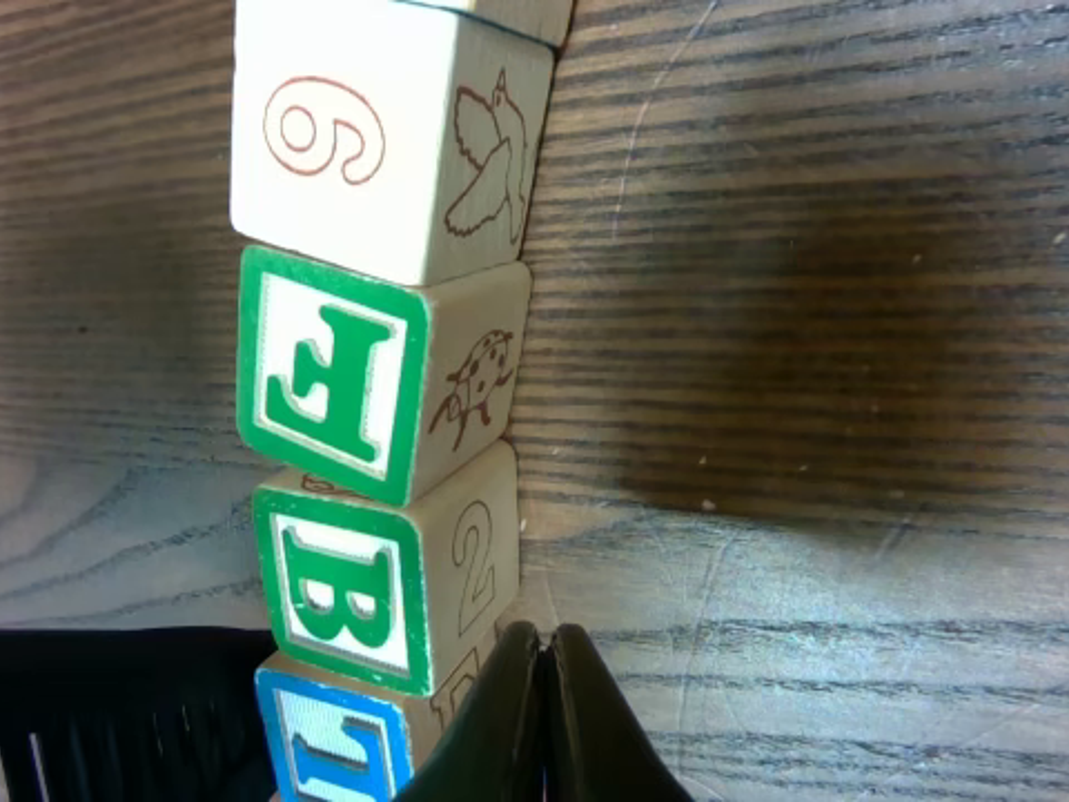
A scanner reads this picture one horizontal line at a time, beginning with the bottom line. Which of the printed symbol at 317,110 or the number block at 393,580 does it reach first? The number block
Which direction of camera yaw, right or left, would take the printed symbol farther from the middle of the image? Right
Is the printed symbol neither left of the centre nor in the exact middle of the photo? No
